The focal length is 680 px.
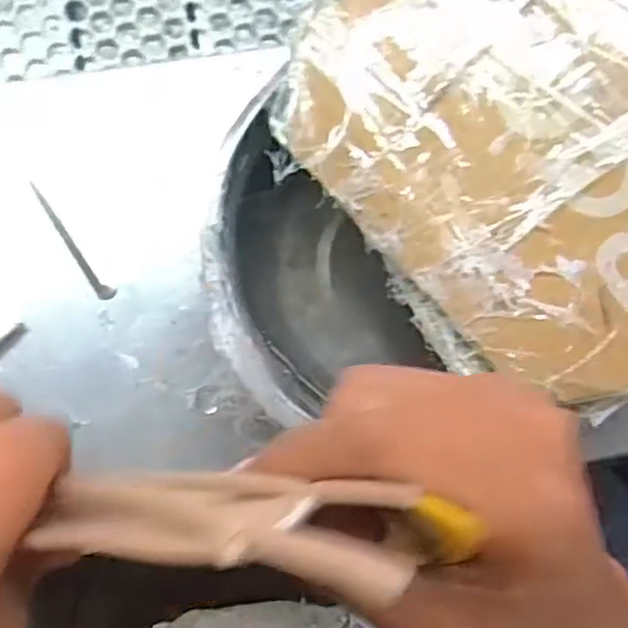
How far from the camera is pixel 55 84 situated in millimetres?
387

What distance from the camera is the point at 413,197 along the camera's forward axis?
1.009 ft

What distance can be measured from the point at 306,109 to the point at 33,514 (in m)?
0.211

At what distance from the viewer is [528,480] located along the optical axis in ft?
0.532

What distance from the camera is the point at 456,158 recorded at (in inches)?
12.36

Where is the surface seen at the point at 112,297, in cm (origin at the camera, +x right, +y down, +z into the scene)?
(-10.5, -0.7, 34.8)

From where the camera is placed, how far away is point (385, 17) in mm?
318

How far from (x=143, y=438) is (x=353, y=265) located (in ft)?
0.458

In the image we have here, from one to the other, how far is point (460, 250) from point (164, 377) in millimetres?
155

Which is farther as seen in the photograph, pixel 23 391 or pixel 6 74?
pixel 6 74

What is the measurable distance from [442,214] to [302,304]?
0.276ft

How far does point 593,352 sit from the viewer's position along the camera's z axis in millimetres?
309

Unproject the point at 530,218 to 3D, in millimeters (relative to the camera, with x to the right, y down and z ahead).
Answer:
(90, -37, 313)

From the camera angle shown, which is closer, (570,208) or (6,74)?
(570,208)

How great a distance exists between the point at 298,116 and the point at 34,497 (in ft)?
0.671

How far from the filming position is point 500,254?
12.10 inches

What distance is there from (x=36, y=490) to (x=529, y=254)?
0.750 ft

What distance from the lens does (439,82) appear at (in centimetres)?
31.7

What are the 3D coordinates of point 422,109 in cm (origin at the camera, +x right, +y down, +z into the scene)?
(4.4, -8.3, 31.5)

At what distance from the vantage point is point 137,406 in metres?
0.340
